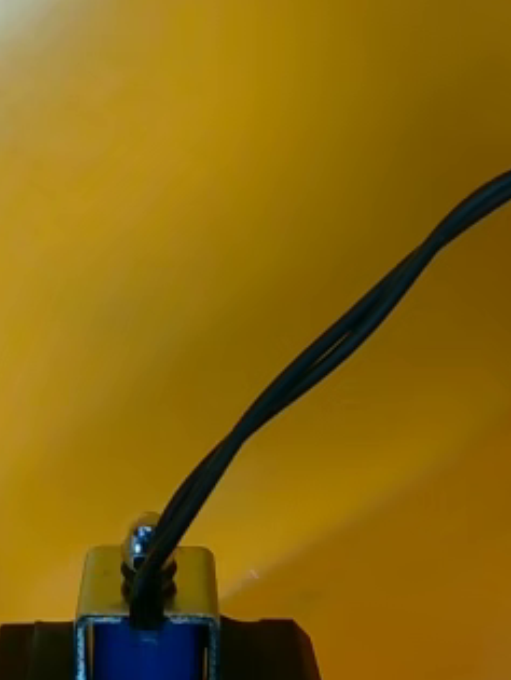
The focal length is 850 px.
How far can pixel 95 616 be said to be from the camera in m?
0.097

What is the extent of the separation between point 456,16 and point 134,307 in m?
0.081

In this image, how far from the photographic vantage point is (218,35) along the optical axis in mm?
149

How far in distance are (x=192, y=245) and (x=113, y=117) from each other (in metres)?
0.029

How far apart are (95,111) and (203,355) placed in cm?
5.4

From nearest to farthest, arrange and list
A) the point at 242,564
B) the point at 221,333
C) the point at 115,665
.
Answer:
the point at 115,665 < the point at 221,333 < the point at 242,564

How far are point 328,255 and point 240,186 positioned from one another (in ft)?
0.074

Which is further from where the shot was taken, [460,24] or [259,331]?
[259,331]

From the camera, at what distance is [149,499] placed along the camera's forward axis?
7.41 inches

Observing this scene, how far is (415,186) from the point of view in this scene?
164mm

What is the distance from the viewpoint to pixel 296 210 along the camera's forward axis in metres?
0.164

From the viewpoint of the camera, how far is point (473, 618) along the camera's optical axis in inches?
6.33

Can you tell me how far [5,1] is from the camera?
0.466 feet

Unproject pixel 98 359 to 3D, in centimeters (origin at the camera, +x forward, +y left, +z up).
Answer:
(17.3, 3.2, -0.4)

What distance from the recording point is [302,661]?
0.316ft

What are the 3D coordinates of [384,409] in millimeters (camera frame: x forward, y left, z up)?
(184, -26, -14)

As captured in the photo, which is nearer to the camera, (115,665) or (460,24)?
(115,665)

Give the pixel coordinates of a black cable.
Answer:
(369, 322)
